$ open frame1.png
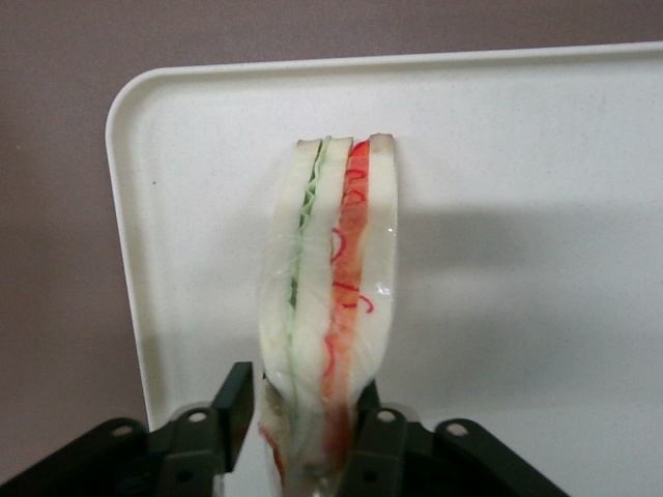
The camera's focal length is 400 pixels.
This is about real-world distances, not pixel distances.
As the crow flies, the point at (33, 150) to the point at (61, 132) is 20 mm.
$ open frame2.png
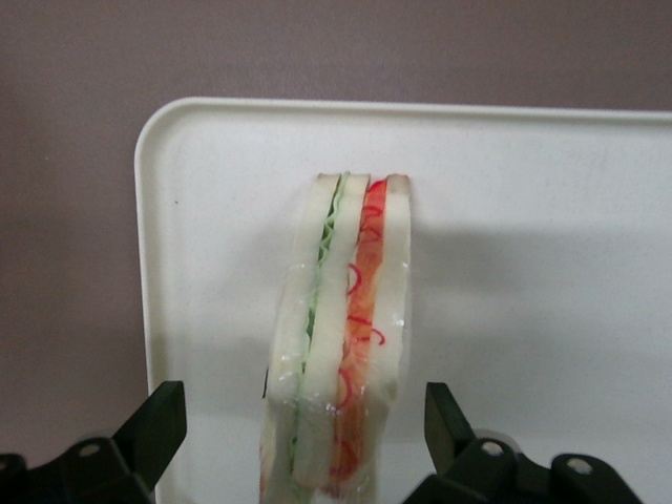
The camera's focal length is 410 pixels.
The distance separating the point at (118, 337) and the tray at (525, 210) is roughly 240 mm.
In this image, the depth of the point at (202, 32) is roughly 203 mm.
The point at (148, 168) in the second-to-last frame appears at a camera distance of 205 mm.
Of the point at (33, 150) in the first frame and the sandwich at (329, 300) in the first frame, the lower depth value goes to the sandwich at (329, 300) in the first frame.
